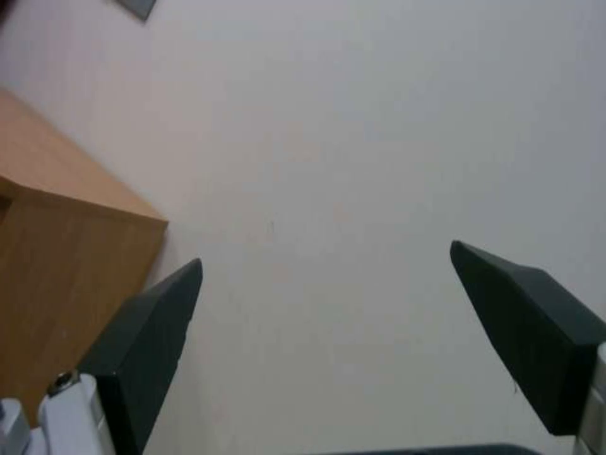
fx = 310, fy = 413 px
Question: The spot at pixel [391, 402]: more than 400mm from the lens or not?
(A) Yes
(B) No
Answer: A

Question: In this picture, how far from the camera is the spot at pixel [564, 195]?
(A) 1250mm
(B) 2686mm
(C) 581mm
Answer: C

Question: Could you check if the spot at pixel [78, 222] is closer to the camera than 200mm?
(A) Yes
(B) No
Answer: B

Question: How far does the camera sit from the spot at pixel [489, 123]?
(A) 413mm
(B) 596mm
(C) 860mm
Answer: B

Question: Please tell me the depth of the spot at pixel [586, 201] as seen from the camera.
(A) 578mm
(B) 345mm
Answer: A

Question: Roughly how far is the spot at pixel [78, 222] from the spot at pixel [391, 402] in the actual scene?
(A) 555mm
(B) 904mm
(C) 341mm
Answer: A

Question: Let me know whether the spot at pixel [53, 40] is farther from the camera than 1600mm.
(A) Yes
(B) No
Answer: B

Question: Find the depth of the spot at pixel [465, 151].
(A) 376mm
(B) 950mm
(C) 597mm
Answer: C

